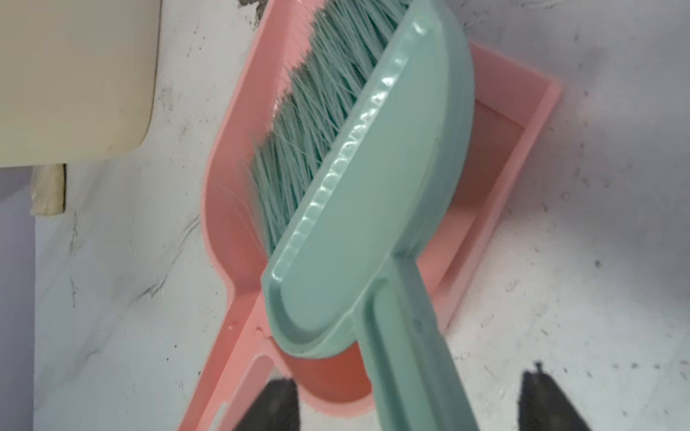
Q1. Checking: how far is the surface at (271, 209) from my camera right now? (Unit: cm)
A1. 22 cm

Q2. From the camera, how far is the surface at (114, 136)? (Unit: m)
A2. 0.35 m

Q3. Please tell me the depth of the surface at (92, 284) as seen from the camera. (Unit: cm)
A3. 48 cm

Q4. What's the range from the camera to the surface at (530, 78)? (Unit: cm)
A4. 13 cm

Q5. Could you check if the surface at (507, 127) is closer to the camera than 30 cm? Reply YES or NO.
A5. YES

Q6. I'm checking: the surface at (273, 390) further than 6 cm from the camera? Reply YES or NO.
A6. YES

